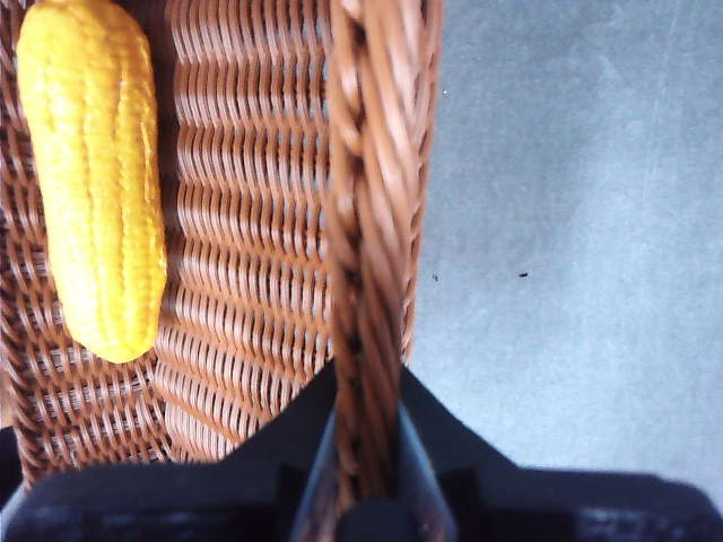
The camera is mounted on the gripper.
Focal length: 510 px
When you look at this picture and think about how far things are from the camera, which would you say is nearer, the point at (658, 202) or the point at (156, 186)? the point at (156, 186)
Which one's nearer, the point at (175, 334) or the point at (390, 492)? the point at (390, 492)
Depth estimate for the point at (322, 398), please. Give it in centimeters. 10.2 centimeters
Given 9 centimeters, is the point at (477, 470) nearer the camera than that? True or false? true
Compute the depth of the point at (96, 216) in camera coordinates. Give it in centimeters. 20.0 centimeters
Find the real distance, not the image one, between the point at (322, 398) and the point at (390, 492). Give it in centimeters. 2.2 centimeters
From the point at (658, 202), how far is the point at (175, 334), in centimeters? 27.2 centimeters
